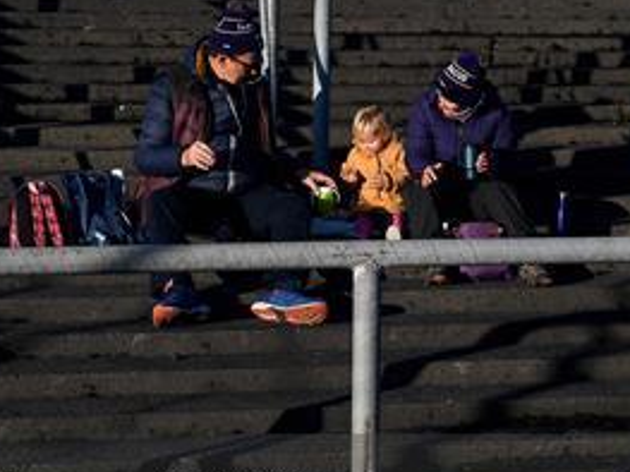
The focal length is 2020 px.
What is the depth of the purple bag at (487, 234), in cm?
862.5
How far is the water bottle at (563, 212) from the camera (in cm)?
895.7
